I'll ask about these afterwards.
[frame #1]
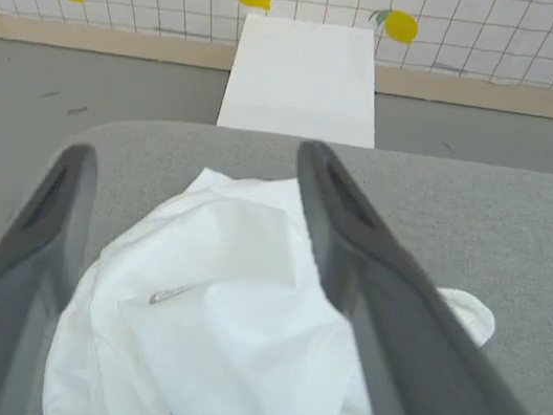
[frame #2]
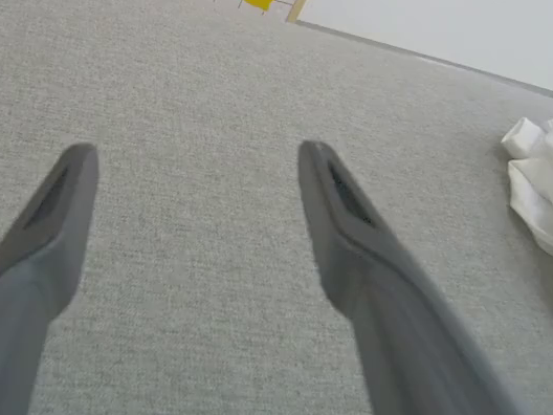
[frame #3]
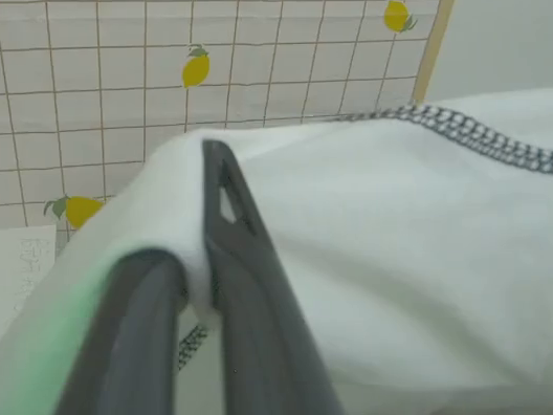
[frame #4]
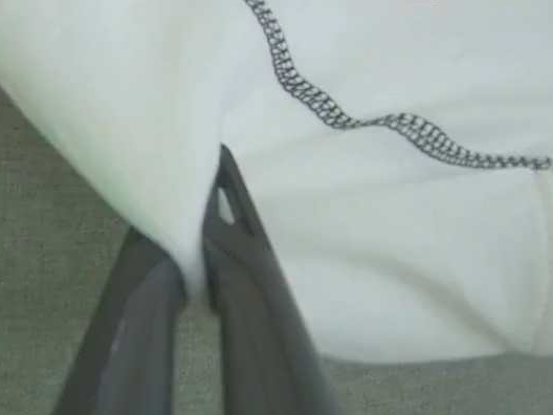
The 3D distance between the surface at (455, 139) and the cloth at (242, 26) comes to 11 centimetres.
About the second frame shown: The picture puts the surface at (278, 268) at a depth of 22 centimetres.
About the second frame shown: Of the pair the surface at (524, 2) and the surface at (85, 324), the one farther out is the surface at (524, 2).
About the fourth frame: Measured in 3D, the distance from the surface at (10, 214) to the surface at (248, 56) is 9 centimetres.
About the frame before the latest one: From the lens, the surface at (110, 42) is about 49 centimetres away.
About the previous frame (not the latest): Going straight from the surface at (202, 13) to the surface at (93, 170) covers 23 centimetres.
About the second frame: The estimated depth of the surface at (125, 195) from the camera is 21 centimetres.
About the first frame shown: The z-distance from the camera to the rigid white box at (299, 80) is 79 centimetres.
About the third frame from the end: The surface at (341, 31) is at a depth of 119 centimetres.
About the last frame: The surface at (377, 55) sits 21 centimetres from the camera.
